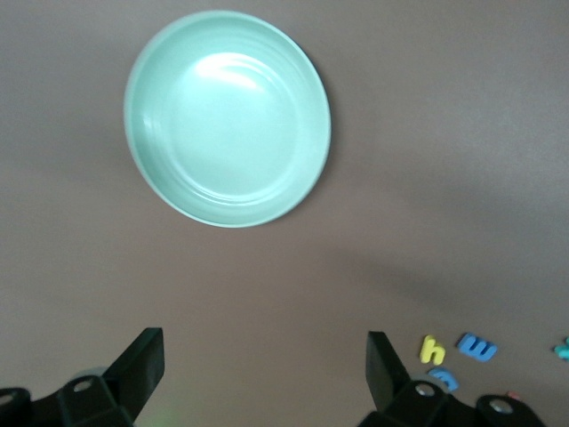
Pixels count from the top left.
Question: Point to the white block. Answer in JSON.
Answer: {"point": null}

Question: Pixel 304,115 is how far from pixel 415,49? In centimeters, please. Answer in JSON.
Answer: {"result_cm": 11.7}

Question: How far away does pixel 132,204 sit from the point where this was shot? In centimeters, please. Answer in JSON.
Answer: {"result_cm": 39.4}

